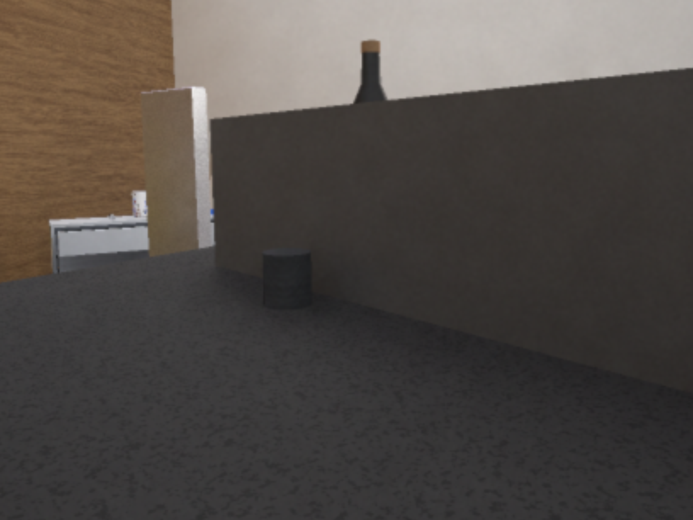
Next: the spot at pixel (21, 413) or the spot at pixel (354, 145), which is closer to the camera? Answer in a sentence.

Of the spot at pixel (21, 413) and the spot at pixel (354, 145), the lower depth value goes to the spot at pixel (21, 413).

Is it the case that the spot at pixel (45, 510) lies farther from the camera than the spot at pixel (479, 237)? Return a boolean.

false

How far into the scene is the spot at pixel (179, 238), counting from the camera? Answer in a sentence.

From the lens, the spot at pixel (179, 238) is about 194.4 cm away.

Estimate the camera's range to the spot at pixel (243, 262). Answer in a sentence.

From where the picture was taken, the spot at pixel (243, 262) is about 66.8 cm away.

Estimate how far from the lens the spot at pixel (238, 203) is. Answer in a sentence.

In camera coordinates, the spot at pixel (238, 203) has a depth of 66.2 cm.

